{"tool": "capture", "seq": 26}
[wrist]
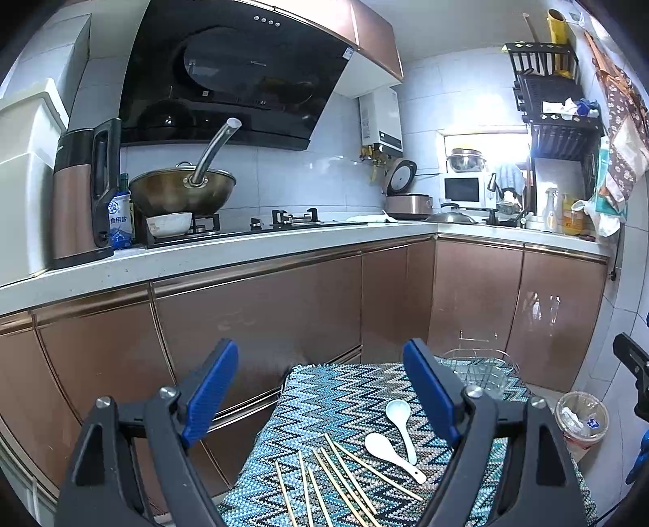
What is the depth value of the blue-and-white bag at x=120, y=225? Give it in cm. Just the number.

50.7

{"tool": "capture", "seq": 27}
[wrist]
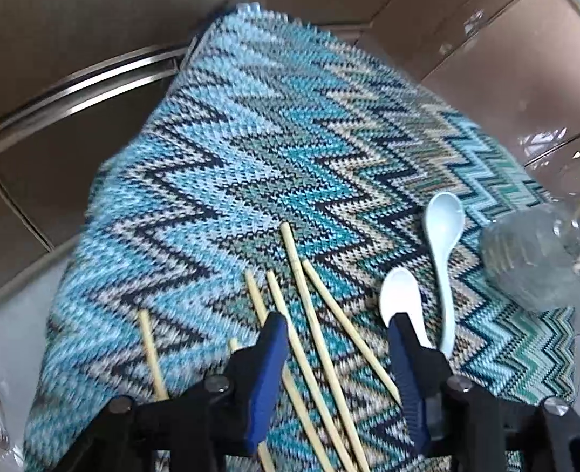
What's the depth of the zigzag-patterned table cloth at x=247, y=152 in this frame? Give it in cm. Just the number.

23.4

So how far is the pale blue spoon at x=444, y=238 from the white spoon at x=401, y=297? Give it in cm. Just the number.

8.4

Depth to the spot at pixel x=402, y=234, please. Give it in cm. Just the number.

26.7

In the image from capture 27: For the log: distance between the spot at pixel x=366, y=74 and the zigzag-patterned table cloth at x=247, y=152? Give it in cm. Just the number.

17.6

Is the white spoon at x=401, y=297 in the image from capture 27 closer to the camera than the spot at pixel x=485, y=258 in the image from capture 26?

yes

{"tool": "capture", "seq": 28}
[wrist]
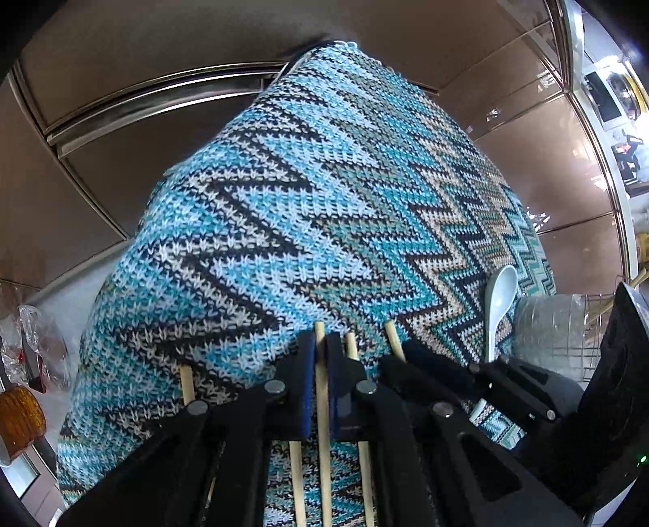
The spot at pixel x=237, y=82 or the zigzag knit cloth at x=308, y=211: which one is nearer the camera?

zigzag knit cloth at x=308, y=211

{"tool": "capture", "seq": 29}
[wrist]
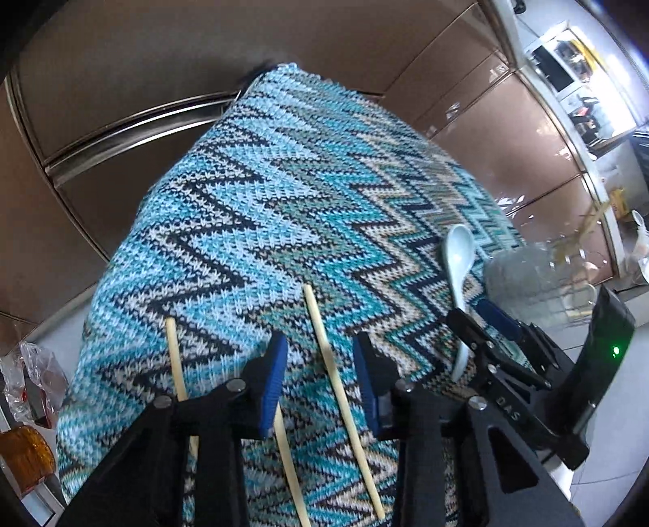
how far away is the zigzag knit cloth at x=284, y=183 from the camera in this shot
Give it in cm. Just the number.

17.1

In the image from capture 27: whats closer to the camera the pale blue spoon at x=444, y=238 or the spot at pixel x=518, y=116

pale blue spoon at x=444, y=238

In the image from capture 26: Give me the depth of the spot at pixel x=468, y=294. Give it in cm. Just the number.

104.9

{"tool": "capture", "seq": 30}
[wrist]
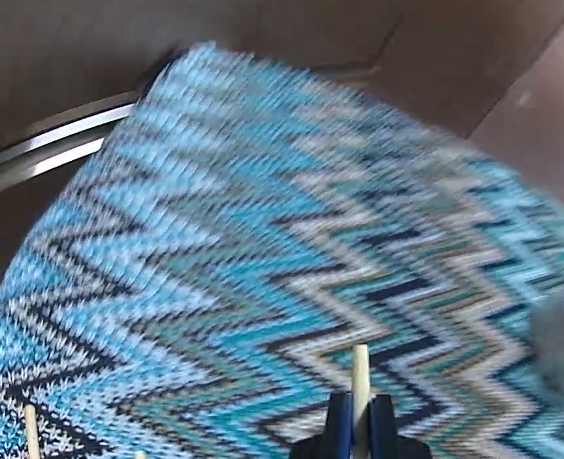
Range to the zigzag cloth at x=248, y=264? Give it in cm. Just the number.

21.9

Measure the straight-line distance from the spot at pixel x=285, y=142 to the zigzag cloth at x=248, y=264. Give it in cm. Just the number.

10.7

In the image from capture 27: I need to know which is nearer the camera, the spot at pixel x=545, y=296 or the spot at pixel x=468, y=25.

spot at pixel x=545, y=296

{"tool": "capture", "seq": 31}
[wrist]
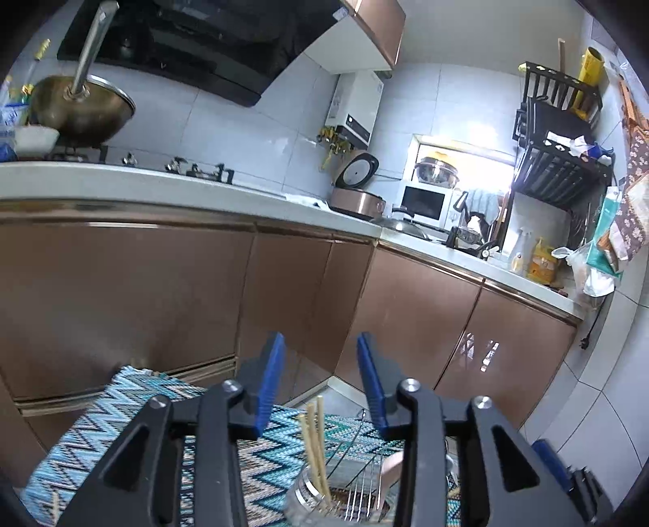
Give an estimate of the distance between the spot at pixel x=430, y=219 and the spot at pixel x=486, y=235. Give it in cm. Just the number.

34.9

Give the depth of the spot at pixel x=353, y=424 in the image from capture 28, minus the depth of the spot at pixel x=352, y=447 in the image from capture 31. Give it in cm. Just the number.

-26.2

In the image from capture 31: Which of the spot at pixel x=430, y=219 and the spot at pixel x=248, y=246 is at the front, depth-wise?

spot at pixel x=248, y=246

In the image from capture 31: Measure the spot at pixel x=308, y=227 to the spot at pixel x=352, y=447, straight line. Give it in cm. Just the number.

50.2

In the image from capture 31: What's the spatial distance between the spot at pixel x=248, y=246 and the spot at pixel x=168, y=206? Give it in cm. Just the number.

19.6

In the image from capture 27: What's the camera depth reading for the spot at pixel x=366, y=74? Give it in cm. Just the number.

31.6

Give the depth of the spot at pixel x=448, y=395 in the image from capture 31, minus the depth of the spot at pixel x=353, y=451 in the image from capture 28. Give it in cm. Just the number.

69.3

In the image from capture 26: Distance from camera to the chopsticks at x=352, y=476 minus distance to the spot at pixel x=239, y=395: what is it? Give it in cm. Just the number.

-22.2

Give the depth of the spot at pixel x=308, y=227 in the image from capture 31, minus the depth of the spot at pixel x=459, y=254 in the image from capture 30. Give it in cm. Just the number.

35.6

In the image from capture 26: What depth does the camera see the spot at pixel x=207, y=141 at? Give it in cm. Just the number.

84.4

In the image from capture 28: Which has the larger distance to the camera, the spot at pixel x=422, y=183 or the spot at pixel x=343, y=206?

spot at pixel x=422, y=183

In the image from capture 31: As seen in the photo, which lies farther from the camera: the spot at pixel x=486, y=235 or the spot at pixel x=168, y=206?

spot at pixel x=486, y=235

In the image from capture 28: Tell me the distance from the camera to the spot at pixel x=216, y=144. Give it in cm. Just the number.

11.7

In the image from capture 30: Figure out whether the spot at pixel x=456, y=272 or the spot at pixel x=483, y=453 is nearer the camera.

spot at pixel x=483, y=453

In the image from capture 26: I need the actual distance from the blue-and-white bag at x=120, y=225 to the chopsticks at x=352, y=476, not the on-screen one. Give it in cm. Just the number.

77.7

